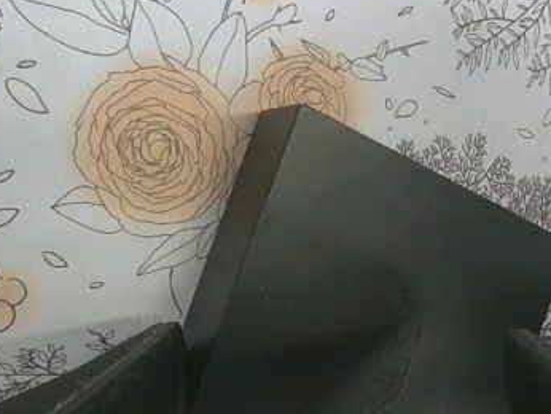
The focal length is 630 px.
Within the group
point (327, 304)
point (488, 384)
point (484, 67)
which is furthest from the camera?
point (484, 67)

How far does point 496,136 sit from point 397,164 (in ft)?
0.205

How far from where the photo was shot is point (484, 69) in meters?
0.197

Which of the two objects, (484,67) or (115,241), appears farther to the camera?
(484,67)

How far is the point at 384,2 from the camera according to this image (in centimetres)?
18.1

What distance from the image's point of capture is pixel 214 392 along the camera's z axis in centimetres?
14.1

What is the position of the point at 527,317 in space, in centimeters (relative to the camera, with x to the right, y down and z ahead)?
(7.6, 3.3, 17.8)

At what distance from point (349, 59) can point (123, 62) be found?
0.201ft

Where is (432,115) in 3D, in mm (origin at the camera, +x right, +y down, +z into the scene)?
(48, -28, 190)

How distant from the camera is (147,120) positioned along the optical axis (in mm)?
158

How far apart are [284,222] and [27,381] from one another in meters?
0.071

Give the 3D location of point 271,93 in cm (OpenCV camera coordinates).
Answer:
(-0.1, -3.0, 17.0)

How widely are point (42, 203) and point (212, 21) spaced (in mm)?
60

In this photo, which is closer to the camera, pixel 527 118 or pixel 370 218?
pixel 370 218

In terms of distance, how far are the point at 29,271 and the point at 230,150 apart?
0.184 ft

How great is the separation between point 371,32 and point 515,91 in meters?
0.057

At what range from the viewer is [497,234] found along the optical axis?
17.0cm

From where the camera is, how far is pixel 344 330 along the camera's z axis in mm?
153

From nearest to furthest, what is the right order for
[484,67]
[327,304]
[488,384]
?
1. [327,304]
2. [488,384]
3. [484,67]

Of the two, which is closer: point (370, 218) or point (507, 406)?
point (370, 218)

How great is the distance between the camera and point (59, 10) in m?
0.149

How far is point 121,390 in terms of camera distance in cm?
11.2

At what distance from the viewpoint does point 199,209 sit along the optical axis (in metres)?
0.164
